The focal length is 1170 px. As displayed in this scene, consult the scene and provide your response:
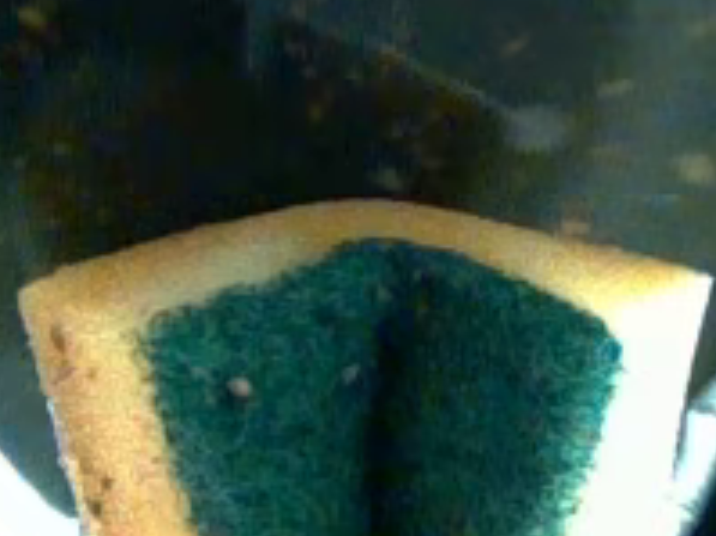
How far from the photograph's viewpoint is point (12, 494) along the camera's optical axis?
120 millimetres

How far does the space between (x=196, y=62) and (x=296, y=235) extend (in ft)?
0.068

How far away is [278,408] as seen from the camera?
0.086 m

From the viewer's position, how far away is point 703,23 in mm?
121

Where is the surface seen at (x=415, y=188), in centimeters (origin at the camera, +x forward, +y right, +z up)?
(11.9, 0.6, 0.8)

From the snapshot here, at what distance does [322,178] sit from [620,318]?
37mm

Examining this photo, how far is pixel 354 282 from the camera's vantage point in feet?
0.295

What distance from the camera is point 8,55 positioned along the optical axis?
0.102m

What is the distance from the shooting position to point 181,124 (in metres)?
0.109

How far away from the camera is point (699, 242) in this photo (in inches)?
5.22

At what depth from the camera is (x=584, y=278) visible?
0.310 ft

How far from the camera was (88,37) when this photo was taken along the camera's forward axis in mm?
104

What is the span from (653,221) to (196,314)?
0.062 m

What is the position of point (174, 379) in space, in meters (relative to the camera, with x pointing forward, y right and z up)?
(0.085, -0.013, -0.008)

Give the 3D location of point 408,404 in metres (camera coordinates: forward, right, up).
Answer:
(0.089, 0.004, -0.011)

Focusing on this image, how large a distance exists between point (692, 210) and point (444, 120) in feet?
0.108

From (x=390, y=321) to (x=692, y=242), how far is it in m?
0.055
